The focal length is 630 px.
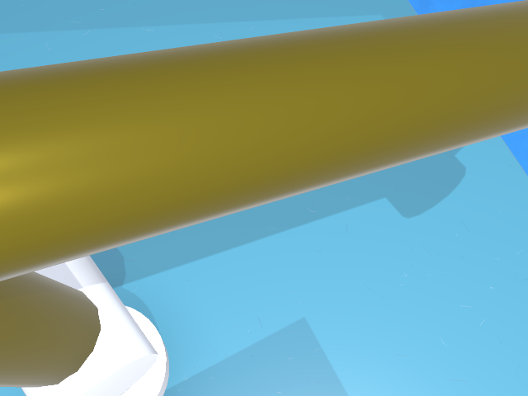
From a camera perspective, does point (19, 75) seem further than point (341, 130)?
No

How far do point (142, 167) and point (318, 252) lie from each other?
352 millimetres

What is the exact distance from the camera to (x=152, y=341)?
0.42 m

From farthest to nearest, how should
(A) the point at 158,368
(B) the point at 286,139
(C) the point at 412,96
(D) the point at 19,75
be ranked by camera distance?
1. (A) the point at 158,368
2. (C) the point at 412,96
3. (B) the point at 286,139
4. (D) the point at 19,75

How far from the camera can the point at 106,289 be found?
0.32m

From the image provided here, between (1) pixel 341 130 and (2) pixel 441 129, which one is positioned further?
(2) pixel 441 129

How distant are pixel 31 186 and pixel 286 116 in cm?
6.6

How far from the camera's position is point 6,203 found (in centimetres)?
13.1

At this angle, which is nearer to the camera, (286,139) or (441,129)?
(286,139)

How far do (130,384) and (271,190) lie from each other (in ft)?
0.69

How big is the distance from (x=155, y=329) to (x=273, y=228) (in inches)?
4.84

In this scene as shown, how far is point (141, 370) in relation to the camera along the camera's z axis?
0.33 meters

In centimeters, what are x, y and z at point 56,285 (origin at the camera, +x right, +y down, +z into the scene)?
(-8.9, 3.8, 27.1)

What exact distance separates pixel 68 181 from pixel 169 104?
3.0 centimetres

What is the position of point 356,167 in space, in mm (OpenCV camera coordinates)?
(28, -9, 188)

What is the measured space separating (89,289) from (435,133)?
0.637ft

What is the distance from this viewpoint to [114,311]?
12.43 inches

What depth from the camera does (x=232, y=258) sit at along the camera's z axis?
1.576ft

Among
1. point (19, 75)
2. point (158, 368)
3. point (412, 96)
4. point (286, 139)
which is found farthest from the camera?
point (158, 368)

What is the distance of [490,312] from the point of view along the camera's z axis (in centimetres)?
47.6

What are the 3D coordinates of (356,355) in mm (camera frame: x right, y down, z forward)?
(67, 114, 457)

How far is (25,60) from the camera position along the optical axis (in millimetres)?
538

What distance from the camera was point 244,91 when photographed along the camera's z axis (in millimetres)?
159
